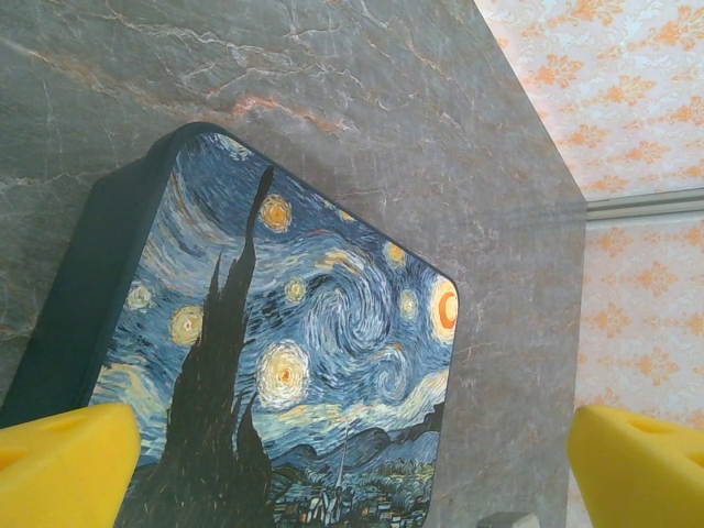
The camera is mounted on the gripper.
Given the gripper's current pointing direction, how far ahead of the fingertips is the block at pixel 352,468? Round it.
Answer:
2 in
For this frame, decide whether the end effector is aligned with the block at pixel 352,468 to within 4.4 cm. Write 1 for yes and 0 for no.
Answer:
0
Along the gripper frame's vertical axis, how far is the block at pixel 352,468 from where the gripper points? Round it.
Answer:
down: 3 in
